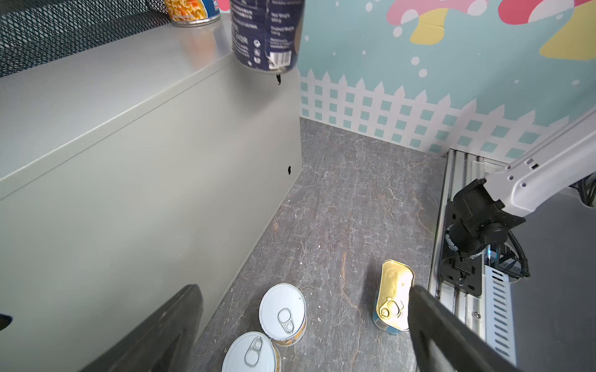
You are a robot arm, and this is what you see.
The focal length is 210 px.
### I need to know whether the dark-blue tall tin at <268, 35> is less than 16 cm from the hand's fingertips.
no

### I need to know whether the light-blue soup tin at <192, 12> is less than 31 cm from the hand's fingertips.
no

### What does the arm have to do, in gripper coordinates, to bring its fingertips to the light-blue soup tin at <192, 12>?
left by 17.0 cm, up by 16.2 cm and forward by 35.1 cm

